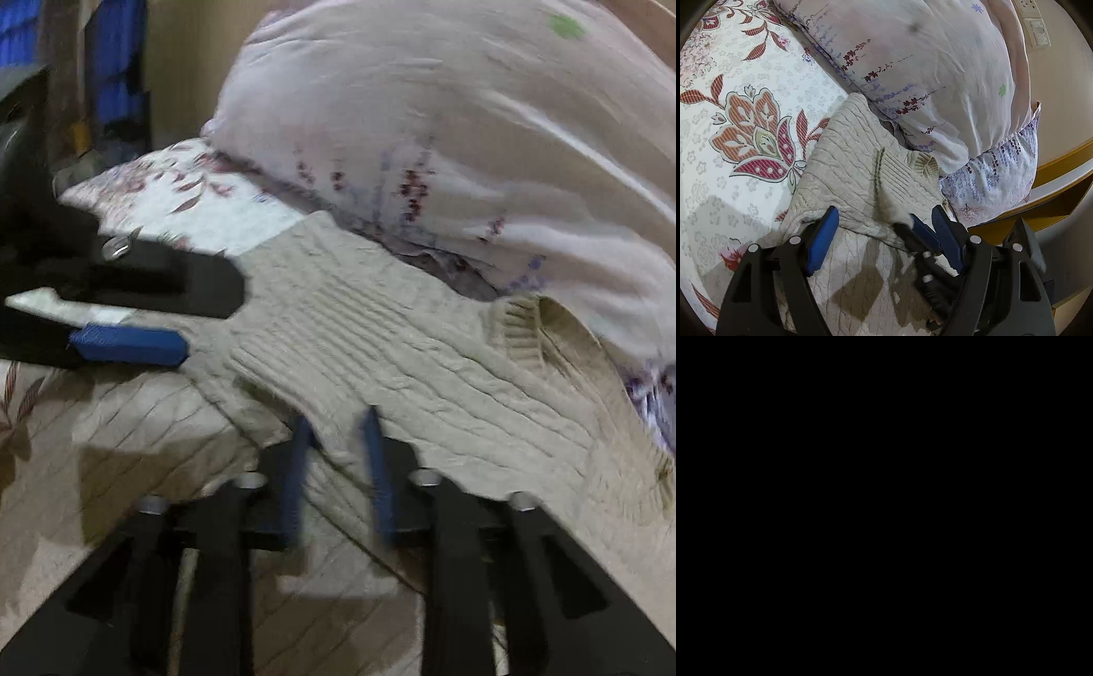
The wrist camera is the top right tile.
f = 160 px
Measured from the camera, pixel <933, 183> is 0.327 metres away.
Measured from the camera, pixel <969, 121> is 0.225 metres away.
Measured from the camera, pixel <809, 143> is 0.126 metres away.
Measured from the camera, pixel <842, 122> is 0.145 metres away.
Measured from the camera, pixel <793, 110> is 0.117 metres away.
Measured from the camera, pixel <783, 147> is 0.102 metres away.
